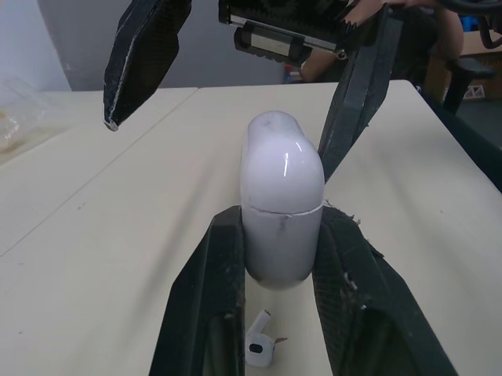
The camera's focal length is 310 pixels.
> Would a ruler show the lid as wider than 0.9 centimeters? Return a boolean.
true
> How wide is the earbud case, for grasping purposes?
about 2.0 centimeters
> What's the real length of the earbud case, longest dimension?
about 4.9 centimeters
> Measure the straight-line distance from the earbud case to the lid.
about 1.4 centimeters
